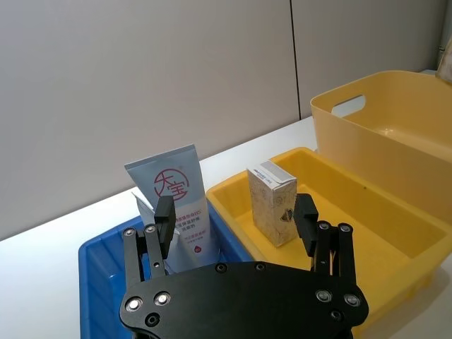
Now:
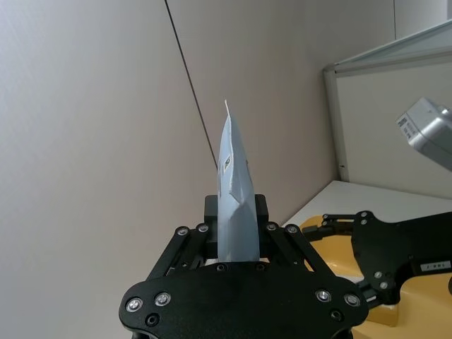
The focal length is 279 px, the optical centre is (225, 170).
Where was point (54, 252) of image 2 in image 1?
[127, 40]
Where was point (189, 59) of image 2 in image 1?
out of view
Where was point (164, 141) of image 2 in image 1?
out of view
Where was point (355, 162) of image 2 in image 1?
out of view
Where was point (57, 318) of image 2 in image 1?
[126, 103]
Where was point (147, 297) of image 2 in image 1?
on the gripper
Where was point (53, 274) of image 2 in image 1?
[125, 61]
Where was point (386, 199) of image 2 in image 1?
out of view
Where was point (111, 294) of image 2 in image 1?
[170, 101]
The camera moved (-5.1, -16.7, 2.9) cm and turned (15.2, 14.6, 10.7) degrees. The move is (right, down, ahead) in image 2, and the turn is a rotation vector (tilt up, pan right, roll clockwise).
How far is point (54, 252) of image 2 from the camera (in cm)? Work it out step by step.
Match in image 1: (127, 40)
Lens distortion: small
With the camera's turn undone = (127, 40) rotated by (-15.2, -14.6, -10.7) degrees = (31, 138)
Disparity in y = 138 - 252 = -114 px
Pixels from centre = 138 - 170 = -32 px
Depth = (focal length * move down - pixels from centre * move ahead) / disparity = (279 * (-16.7) - (-32) * 2.9) / (-114) = (-4659.3 - (-92.8)) / (-114) = -4566.5 / (-114) = 40.1 cm
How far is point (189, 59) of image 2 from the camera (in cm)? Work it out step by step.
Match in image 1: out of view, so can't triangulate
Estimated depth ~ 49.1 cm
